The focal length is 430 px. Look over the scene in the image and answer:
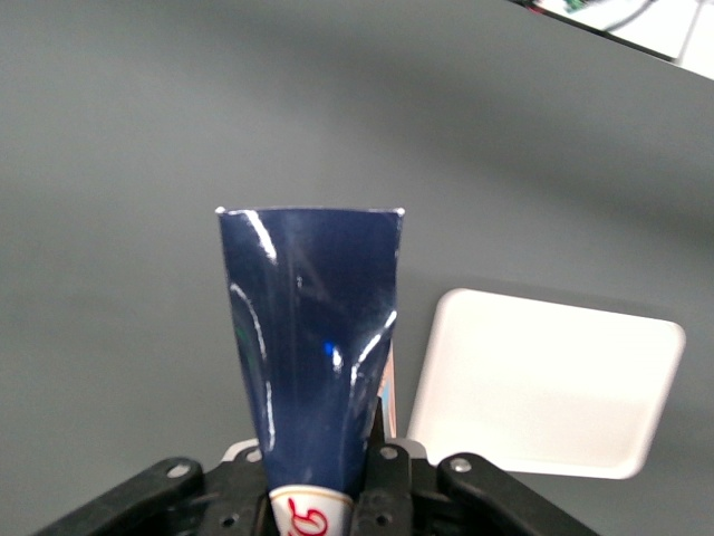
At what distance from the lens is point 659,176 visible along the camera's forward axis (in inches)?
22.93

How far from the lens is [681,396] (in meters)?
0.650

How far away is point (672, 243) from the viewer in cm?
60.6

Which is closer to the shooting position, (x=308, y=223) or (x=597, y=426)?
(x=308, y=223)

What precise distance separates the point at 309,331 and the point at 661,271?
0.674 meters

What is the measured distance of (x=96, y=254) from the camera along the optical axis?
523mm

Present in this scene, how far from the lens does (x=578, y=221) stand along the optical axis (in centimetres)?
58.4

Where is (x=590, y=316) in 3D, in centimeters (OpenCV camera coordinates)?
(32.1, 5.9, 59.9)

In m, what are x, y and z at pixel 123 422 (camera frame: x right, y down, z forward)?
(-0.310, 0.194, 0.563)

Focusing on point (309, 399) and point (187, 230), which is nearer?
point (309, 399)

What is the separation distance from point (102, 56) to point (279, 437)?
1.816 ft

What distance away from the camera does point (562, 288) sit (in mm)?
600

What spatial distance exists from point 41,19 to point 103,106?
0.104 meters

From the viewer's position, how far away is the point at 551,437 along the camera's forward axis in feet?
2.077

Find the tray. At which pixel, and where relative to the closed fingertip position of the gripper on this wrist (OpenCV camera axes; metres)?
(546, 385), offset (0.277, 0.107, 0.450)

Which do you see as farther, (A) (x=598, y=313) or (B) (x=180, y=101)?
(A) (x=598, y=313)

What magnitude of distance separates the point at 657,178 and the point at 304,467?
0.660 metres

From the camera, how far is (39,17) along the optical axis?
478mm
